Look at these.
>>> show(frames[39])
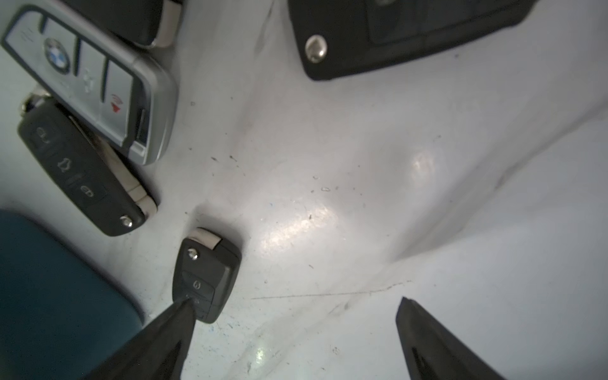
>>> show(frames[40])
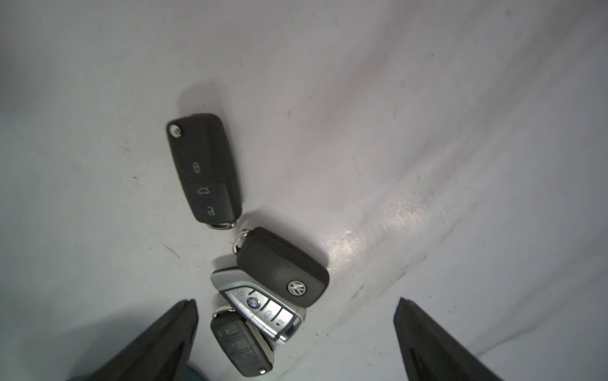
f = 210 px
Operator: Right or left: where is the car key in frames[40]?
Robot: left
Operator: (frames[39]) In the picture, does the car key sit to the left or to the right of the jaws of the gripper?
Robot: left
